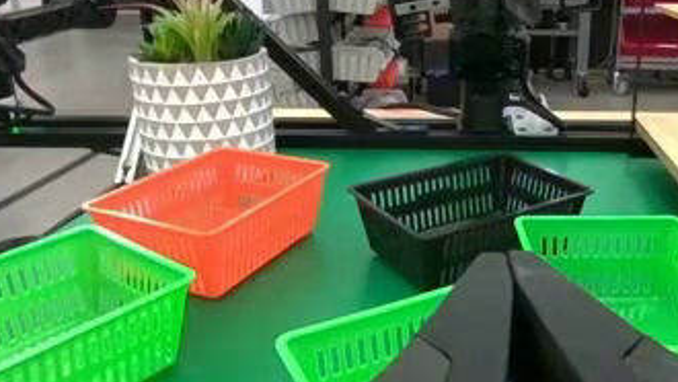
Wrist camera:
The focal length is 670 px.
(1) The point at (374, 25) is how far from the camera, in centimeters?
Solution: I'd estimate 297.6 cm.
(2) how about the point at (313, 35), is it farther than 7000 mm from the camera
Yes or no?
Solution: No.
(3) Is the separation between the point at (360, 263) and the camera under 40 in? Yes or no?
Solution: Yes.
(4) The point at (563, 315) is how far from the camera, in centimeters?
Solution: Estimated at 7.8 cm.
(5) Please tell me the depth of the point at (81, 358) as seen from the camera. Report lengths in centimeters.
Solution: Around 34.6 cm.
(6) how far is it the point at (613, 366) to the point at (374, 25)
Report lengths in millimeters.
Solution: Around 3012 mm.
